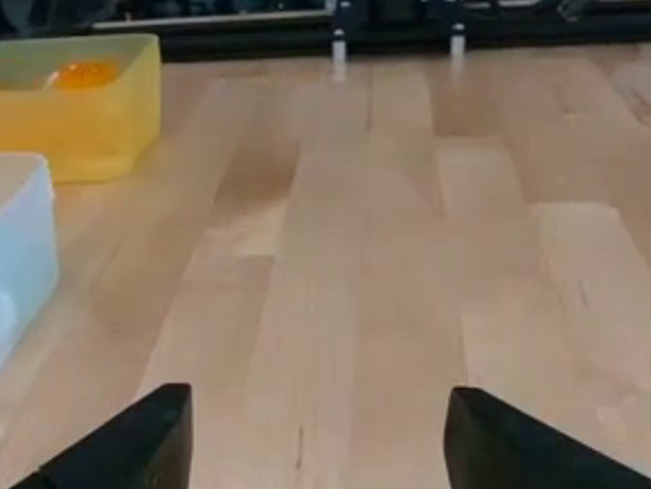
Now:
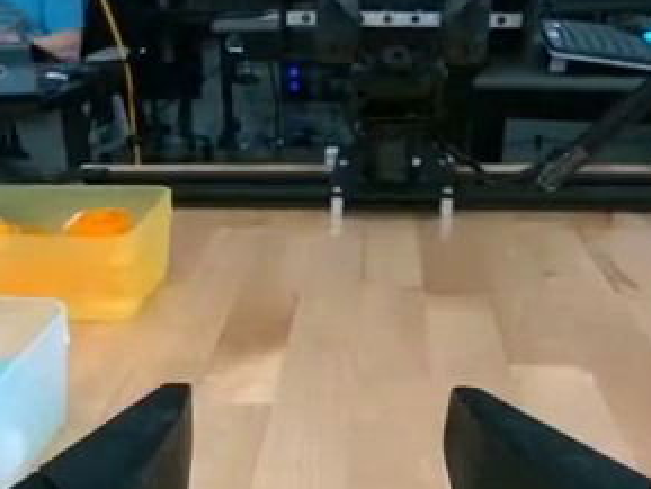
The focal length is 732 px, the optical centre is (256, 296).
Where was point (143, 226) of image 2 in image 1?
[129, 76]
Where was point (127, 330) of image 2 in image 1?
[118, 188]
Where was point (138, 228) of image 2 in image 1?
[124, 78]
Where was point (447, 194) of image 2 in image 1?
[458, 31]
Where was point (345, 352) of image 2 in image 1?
[352, 199]
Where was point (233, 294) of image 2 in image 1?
[231, 147]
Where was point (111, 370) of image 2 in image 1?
[105, 230]
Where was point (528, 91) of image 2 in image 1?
out of view
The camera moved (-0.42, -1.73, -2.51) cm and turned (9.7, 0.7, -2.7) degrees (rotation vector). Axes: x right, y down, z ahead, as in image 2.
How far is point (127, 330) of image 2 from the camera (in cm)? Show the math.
Match in image 1: (118, 188)
Lens distortion: small
Corrected for the turn = (118, 188) rotated by (-9.7, -0.7, 2.7) degrees = (113, 306)
Disparity in y = 306 − 330 = -24 px
Pixels from centre = 306 − 296 = 10 px
Depth = (focal length × move down − pixels from centre × move ahead) ÷ disparity = (732 × (-1.73) − 10 × (-2.51)) ÷ (-24) = (-1266.36 − (-25.1)) ÷ (-24) = -1241.26 ÷ (-24) = 51.7 cm
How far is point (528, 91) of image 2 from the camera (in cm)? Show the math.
Match in image 1: out of view, so can't triangulate
Depth ≈ 111.3 cm
